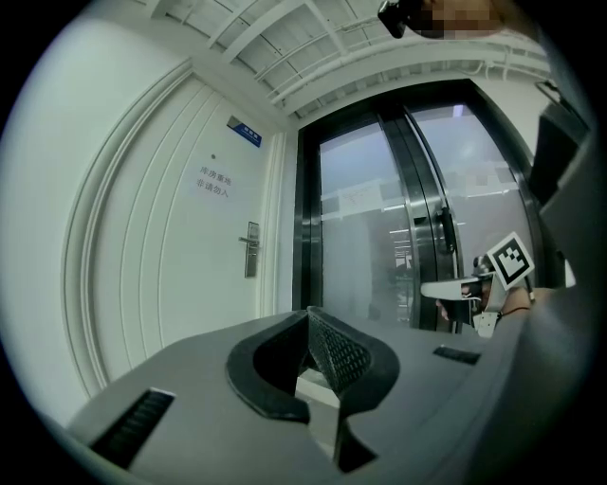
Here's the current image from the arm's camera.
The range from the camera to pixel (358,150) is 42.2 inches.
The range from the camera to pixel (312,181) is 50.6 inches.
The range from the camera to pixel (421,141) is 29.3 inches.
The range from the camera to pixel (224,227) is 27.8 inches.
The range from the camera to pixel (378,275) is 33.0 inches.
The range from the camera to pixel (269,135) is 41.4 inches.
